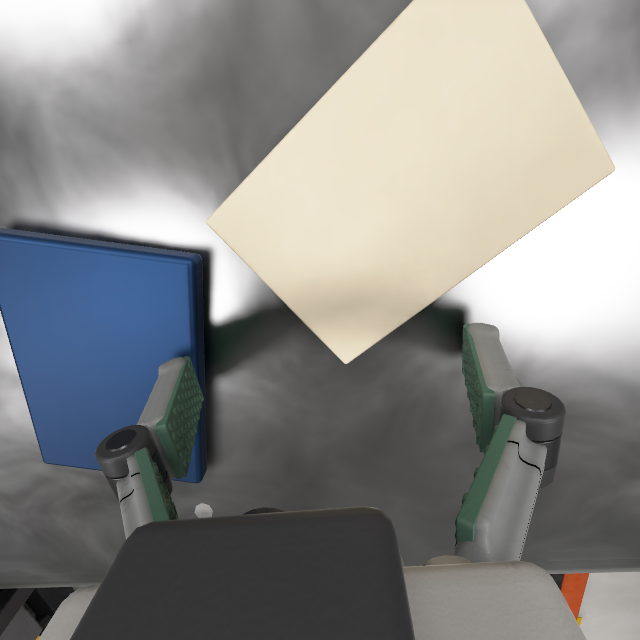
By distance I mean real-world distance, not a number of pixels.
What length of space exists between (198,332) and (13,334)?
0.282ft

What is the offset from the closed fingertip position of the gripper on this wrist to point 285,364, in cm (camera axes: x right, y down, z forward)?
(-2.0, 0.1, 1.7)

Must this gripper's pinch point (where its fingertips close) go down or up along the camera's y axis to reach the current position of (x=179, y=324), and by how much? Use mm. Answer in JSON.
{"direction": "up", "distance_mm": 19}

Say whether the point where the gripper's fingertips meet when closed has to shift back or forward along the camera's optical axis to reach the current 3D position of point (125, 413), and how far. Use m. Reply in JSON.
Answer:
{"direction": "forward", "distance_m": 0.020}

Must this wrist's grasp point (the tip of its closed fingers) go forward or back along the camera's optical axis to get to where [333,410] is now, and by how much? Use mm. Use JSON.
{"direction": "forward", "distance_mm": 27}

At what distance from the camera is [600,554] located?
21.7 cm

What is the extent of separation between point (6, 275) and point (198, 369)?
0.290ft

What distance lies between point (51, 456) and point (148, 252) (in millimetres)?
137

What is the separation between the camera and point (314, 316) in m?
0.159

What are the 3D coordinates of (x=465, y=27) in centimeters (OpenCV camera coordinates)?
(4.7, -9.5, 11.3)

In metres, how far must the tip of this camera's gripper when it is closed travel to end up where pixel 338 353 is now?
0.012

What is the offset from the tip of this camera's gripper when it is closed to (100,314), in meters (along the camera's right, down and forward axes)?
(-0.099, -0.024, -0.003)

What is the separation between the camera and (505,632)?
44mm

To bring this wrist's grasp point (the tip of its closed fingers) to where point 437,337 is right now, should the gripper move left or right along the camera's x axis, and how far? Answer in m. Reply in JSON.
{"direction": "right", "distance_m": 0.052}

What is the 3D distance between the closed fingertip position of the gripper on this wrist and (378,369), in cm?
3.0

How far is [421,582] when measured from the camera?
5.0 centimetres

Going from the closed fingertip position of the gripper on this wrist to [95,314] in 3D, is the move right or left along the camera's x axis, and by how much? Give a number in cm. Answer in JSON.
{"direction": "left", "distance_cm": 10.1}

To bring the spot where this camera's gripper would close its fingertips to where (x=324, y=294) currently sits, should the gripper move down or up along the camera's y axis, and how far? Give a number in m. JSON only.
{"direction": "up", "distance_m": 0.032}

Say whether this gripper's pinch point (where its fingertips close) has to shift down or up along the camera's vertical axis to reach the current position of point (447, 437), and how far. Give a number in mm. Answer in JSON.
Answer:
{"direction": "down", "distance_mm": 41}

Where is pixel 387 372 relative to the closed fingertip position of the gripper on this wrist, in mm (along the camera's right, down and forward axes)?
(31, 5, 15)
